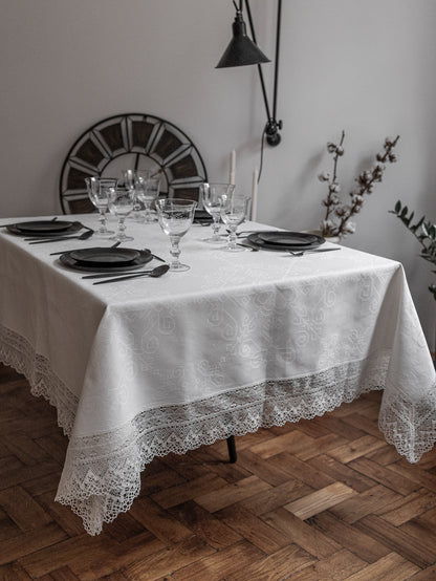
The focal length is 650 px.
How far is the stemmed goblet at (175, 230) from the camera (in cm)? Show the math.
Edges: (177, 199), (172, 271)
Actual size ~ 16.6 cm
Size in the image = sqrt((177 - 172)**2 + (271 - 199)**2) = 72 px
Depth = focal length * actual size / size in the image = 650 * 16.6 / 72 = 149.9 cm
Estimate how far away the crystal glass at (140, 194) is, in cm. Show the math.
Edges: (141, 173), (143, 221)
Actual size ~ 15.8 cm
Size in the image = sqrt((143 - 141)**2 + (221 - 173)**2) = 48 px
Depth = focal length * actual size / size in the image = 650 * 15.8 / 48 = 214.0 cm
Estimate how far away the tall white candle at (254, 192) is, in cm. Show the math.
Edges: (256, 168), (253, 221)
Actual size ~ 20.7 cm
Size in the image = sqrt((256 - 253)**2 + (221 - 168)**2) = 53 px
Depth = focal length * actual size / size in the image = 650 * 20.7 / 53 = 253.9 cm
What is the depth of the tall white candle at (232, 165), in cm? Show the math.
Edges: (233, 150), (231, 185)
Actual size ~ 14.0 cm
Size in the image = sqrt((233 - 231)**2 + (185 - 150)**2) = 35 px
Depth = focal length * actual size / size in the image = 650 * 14.0 / 35 = 260.0 cm
